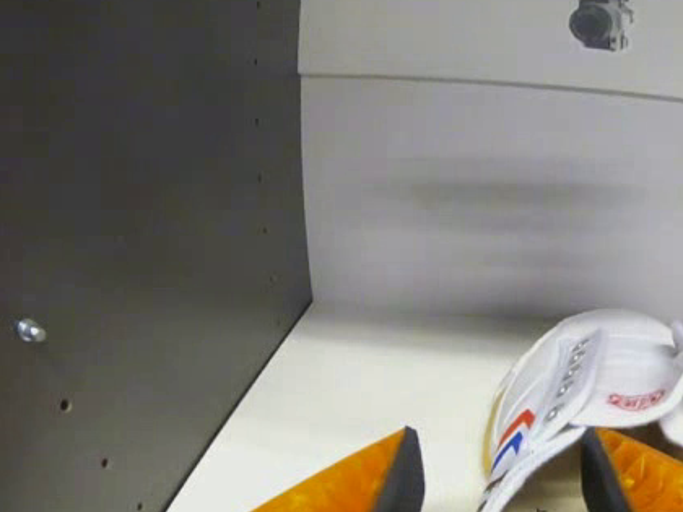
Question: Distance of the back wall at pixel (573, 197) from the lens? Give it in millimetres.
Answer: Roughly 267 millimetres

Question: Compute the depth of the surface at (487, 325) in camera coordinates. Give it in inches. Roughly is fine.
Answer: Roughly 12 inches

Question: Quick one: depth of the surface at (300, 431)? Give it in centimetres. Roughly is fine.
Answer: Roughly 23 centimetres

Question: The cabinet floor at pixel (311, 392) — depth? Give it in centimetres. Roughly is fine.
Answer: Roughly 26 centimetres

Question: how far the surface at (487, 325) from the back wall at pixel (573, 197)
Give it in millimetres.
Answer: Roughly 102 millimetres

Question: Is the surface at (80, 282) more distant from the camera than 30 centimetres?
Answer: No

